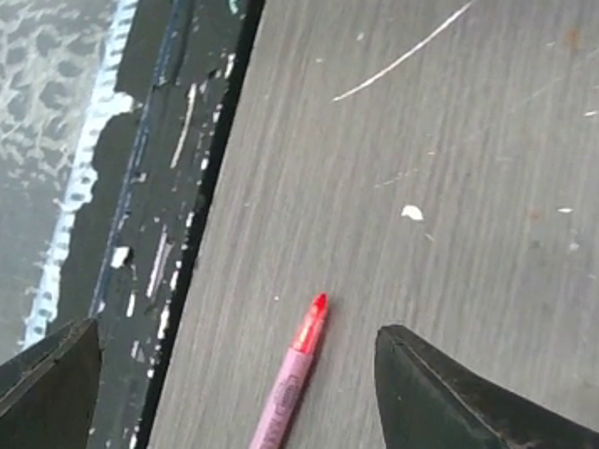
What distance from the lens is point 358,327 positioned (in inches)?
10.45

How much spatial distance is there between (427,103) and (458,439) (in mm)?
201

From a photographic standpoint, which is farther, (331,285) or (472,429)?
(331,285)

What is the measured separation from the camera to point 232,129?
0.348 m

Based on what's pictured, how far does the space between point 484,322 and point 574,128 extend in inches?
2.90

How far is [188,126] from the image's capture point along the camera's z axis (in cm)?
36.7

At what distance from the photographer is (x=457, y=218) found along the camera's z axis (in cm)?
25.3

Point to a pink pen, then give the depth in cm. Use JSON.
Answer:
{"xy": [276, 428], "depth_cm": 26.6}

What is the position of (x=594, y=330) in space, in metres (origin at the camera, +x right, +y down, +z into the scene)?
(0.093, 0.034, 0.213)

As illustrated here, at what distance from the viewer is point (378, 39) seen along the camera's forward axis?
300 mm

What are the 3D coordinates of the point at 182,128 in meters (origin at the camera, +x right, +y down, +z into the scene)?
(-0.066, -0.054, 0.369)

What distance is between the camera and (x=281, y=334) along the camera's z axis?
28.8 centimetres

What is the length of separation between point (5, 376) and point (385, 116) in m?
0.214

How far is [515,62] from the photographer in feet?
0.842

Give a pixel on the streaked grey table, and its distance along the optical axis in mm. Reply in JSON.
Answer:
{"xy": [554, 101], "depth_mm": 243}

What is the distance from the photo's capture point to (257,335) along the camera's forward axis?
0.970ft

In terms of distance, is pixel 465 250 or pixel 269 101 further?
pixel 269 101

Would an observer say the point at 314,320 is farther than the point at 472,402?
Yes

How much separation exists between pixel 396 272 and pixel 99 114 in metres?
0.248
